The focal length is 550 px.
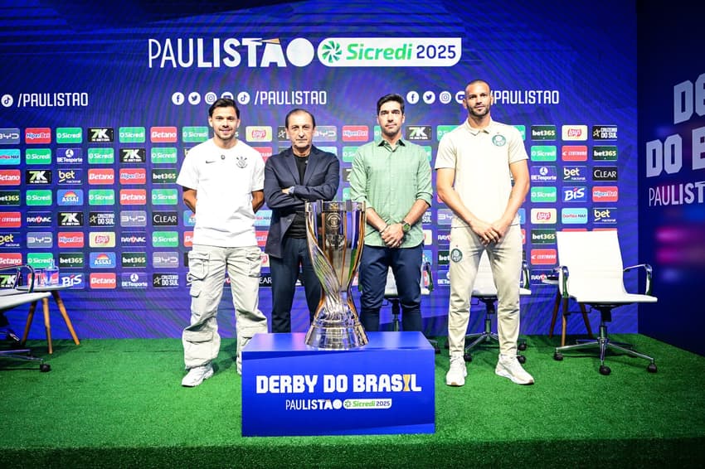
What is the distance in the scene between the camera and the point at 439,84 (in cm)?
480

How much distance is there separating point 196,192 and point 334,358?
5.35 feet

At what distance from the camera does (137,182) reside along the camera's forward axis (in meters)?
4.76

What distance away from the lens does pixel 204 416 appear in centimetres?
260

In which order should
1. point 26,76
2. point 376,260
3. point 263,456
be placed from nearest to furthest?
point 263,456 < point 376,260 < point 26,76

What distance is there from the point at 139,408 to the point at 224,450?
0.81 metres

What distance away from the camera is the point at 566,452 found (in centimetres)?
221

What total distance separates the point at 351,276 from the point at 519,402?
1.21 metres

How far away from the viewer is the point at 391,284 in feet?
14.1

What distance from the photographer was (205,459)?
2.17 m

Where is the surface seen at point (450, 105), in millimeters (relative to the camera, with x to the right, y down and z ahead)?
(853, -1119, 4793)

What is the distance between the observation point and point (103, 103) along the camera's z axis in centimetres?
476

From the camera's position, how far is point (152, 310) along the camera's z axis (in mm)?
4785

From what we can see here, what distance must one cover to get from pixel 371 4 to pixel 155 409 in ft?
12.0

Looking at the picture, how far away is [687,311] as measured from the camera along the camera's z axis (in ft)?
13.5

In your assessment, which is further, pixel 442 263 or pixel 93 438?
pixel 442 263

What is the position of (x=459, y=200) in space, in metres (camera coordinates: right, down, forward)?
(0.59, -0.19, 3.07)

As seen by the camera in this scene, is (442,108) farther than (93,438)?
Yes

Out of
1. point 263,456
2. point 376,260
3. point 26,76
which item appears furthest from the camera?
point 26,76

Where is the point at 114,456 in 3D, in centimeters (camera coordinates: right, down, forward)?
(-94, 88, 219)

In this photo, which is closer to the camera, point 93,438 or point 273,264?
point 93,438

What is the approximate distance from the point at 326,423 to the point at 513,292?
1.42 meters

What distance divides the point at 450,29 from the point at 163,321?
3.55 m
